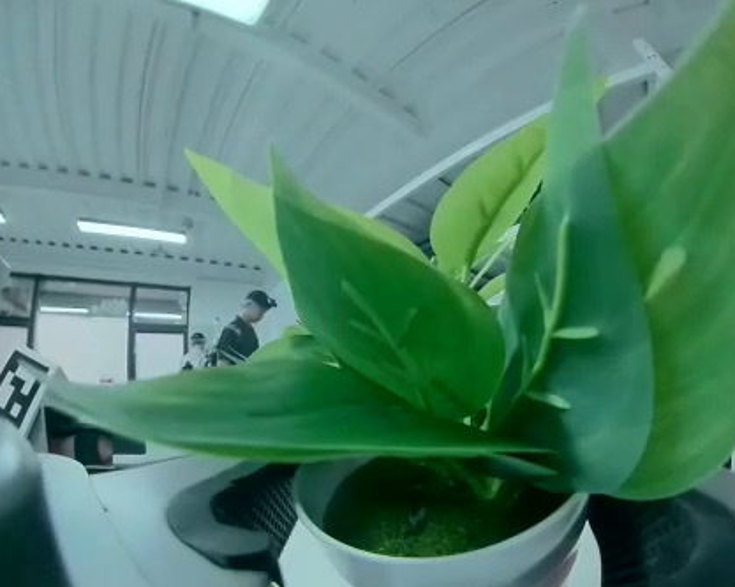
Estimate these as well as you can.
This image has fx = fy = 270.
[request] How far into the scene is the point at <351, 148>, counting from the camera?
Options: 2.30 m | 6.44 m | 3.85 m | 1.38 m
[reply] 2.30 m
[request] Which one is farther, camera-wise: the point at <231, 126> or the point at <219, 312>?
Options: the point at <219, 312> | the point at <231, 126>
[reply] the point at <219, 312>
[request] The point at <392, 89> or the point at <208, 245>: which one is farther away from the camera?
Options: the point at <392, 89> | the point at <208, 245>
[reply] the point at <208, 245>
[request] So how far is the point at <392, 89> from the point at <445, 96>?
Options: 0.79 m | 0.10 m | 0.40 m | 0.20 m
[reply] 0.40 m
[request] Can you tell if the point at <446, 164> is more than 0.5 m away from the camera?
Options: Yes | No
[reply] Yes
